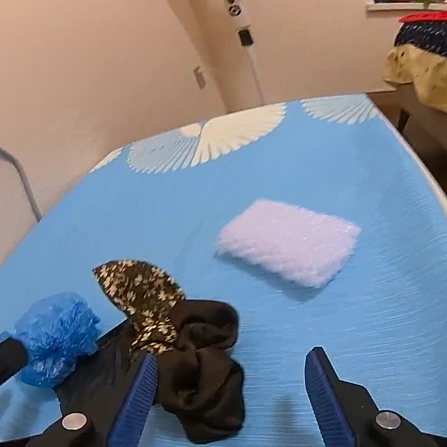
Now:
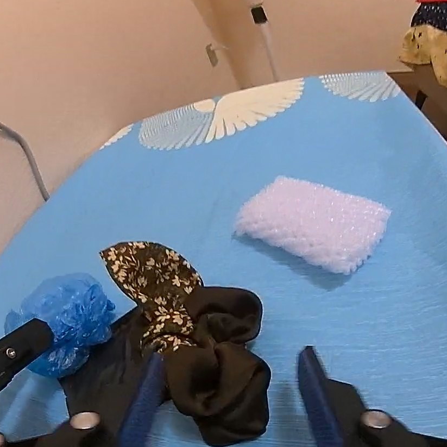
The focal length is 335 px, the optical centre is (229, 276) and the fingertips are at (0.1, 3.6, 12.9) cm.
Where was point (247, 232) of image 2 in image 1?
[228, 251]
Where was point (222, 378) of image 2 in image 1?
[201, 379]
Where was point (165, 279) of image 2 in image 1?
[151, 294]
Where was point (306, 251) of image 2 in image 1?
[280, 268]
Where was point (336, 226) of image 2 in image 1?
[308, 244]
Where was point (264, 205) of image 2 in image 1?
[243, 226]
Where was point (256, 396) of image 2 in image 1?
[232, 395]
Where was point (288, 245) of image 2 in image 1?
[264, 262]
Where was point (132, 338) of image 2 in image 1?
[122, 348]
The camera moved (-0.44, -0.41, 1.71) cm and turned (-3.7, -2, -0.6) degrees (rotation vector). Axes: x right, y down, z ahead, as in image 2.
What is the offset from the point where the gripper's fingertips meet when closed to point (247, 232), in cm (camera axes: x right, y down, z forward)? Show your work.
Same point in image 1: (228, 251)
Lens distortion: small
Without the rotation = (228, 251) rotated by (3.7, 2, 0.6) degrees = (240, 229)
Parallax in x = 240 - 247 = -7 px, too small to triangulate
Depth ~ 21.3 cm
Right of the camera = (x - centre x) * depth / focal length = (247 - 229) * 21.3 / 335 = 1.1 cm
Down from the camera = (y - centre y) * depth / focal length = (232 - 276) * 21.3 / 335 = -2.8 cm
From the fingertips = (right, down, depth) - fingertips = (1.1, -2.8, 21.3) - (0.1, 3.6, 12.9) = (1.0, -6.4, 8.4) cm
Would closing now pinch that exact spot? no
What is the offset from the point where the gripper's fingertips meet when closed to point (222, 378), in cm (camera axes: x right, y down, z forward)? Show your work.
Same point in image 1: (201, 379)
Lens distortion: small
Without the rotation = (201, 379) rotated by (3.7, 2, 0.6) degrees = (212, 355)
Parallax in y = 355 - 378 = -23 px
Pixels from centre = 355 - 276 = 79 px
Depth = (focal length * move down - pixels from centre * move ahead) / parallax = (335 * (-0.41) - 79 * 1.71) / (-23) = (-137.35 - 135.09) / (-23) = -272.44 / (-23) = 11.8 cm
Right of the camera = (x - centre x) * depth / focal length = (222 - 229) * 11.8 / 335 = -0.2 cm
Down from the camera = (y - centre y) * depth / focal length = (378 - 276) * 11.8 / 335 = 3.6 cm
From the fingertips = (right, down, depth) - fingertips = (-0.2, 3.6, 11.8) - (0.1, 3.6, 12.9) = (-0.3, 0.0, -1.1) cm
Would closing now pinch that exact spot? yes
